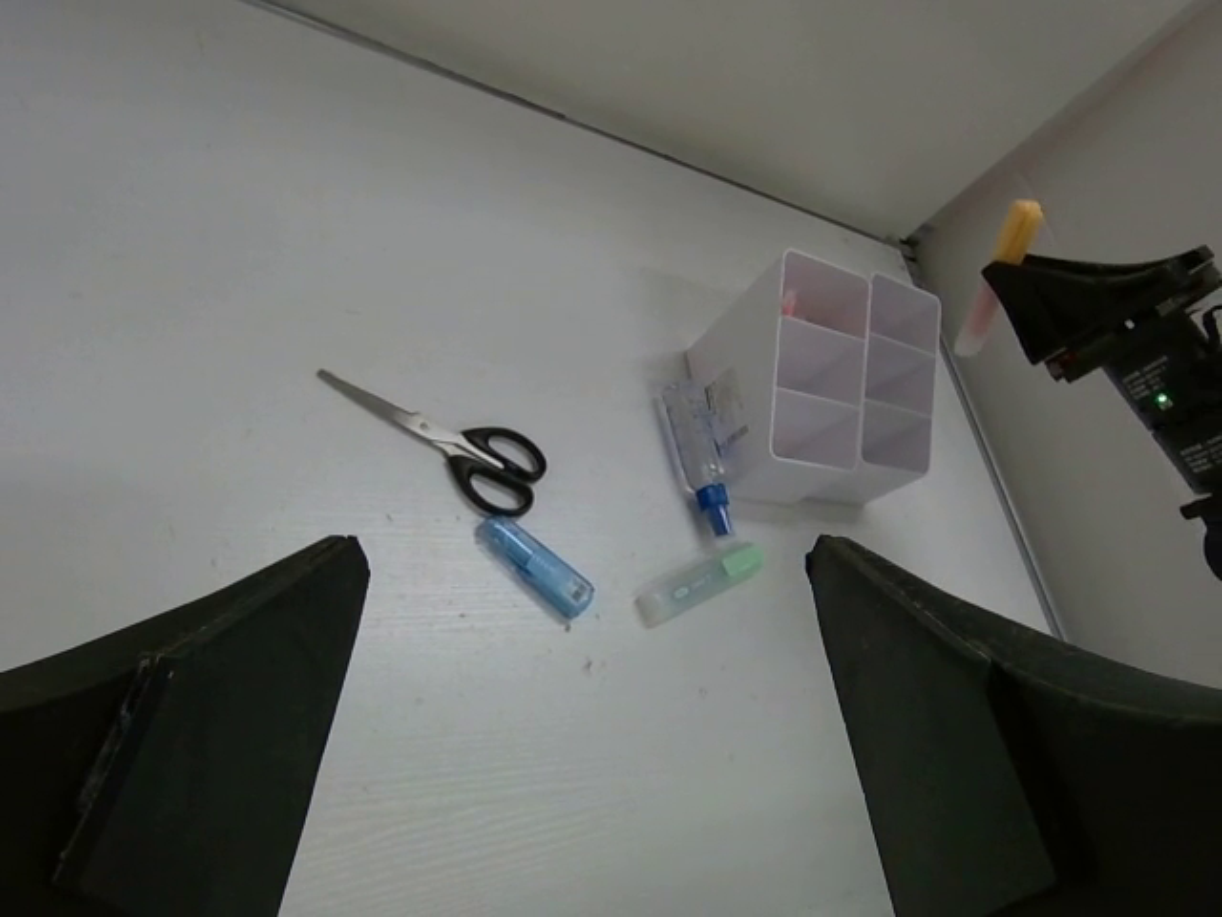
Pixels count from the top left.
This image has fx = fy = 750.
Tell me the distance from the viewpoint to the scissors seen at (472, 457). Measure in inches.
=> The depth is 19.2 in.
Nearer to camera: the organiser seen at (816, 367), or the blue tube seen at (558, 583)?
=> The blue tube, by the look of it.
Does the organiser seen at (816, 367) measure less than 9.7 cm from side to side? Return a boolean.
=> False
